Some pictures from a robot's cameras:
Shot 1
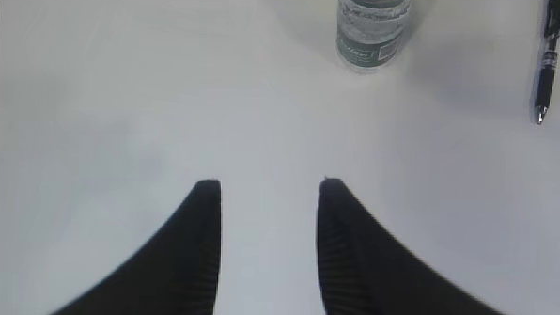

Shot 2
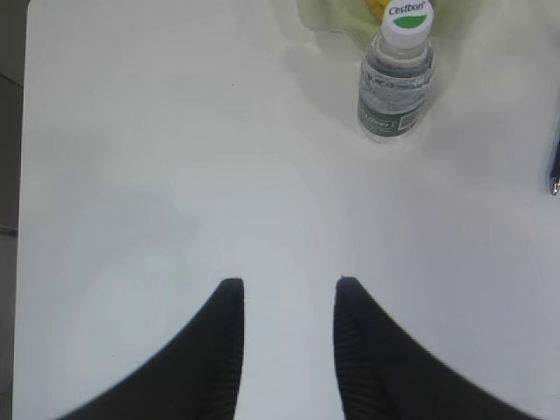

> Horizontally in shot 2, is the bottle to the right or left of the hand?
right
